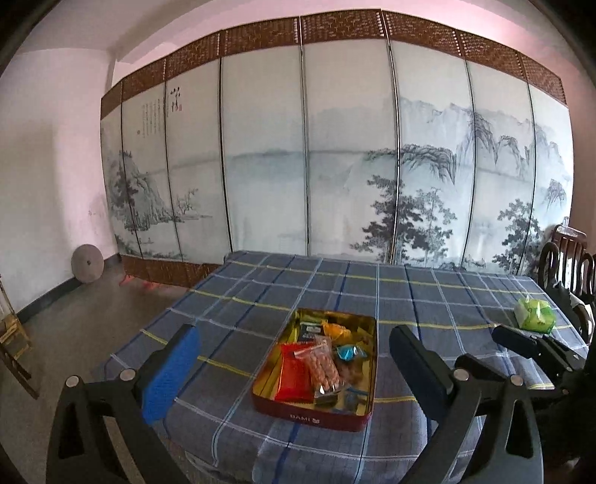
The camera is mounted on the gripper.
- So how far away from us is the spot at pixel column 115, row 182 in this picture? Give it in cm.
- 155.4 centimeters.
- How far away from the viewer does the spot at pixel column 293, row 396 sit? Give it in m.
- 0.308 meters.
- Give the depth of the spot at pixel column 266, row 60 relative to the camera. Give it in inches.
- 40.8 inches.
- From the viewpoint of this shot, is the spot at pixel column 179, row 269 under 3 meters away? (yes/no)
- Yes.
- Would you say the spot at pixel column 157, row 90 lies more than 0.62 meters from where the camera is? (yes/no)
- Yes.
